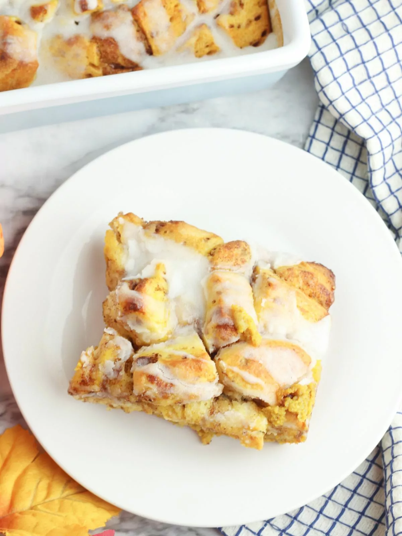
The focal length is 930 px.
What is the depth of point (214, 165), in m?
0.56
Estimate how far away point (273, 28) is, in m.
0.53
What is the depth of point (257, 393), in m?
0.47
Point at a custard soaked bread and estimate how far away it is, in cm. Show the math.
Position in the image: (208, 333)
Opposite edges: (107, 297), (319, 374)
Span in pixels = √((319 - 107)² + (374 - 297)²) = 226 px
Physical span ≈ 11.5 cm
Depth = focal length · physical span / span in pixels = 930 · 11.5 / 226 = 47.3 cm
